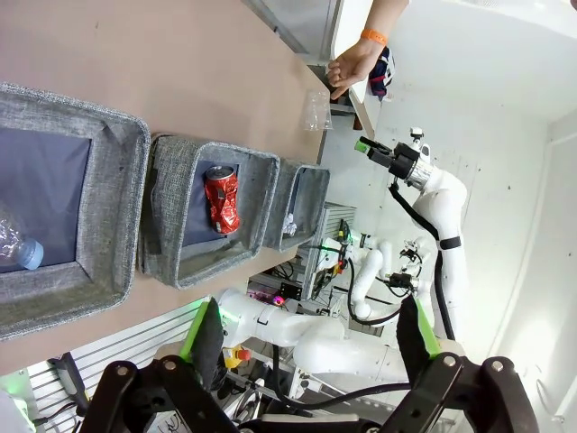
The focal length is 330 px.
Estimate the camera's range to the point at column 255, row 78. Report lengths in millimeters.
I'd estimate 636 millimeters.
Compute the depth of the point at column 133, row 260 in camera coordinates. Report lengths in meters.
It's about 0.360 meters away.
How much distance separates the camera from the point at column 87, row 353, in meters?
Close to 0.545 meters.
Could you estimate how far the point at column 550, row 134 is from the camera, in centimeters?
I'd say 271.1 centimeters.
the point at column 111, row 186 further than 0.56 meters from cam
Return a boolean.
False
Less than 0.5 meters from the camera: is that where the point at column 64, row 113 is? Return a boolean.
True
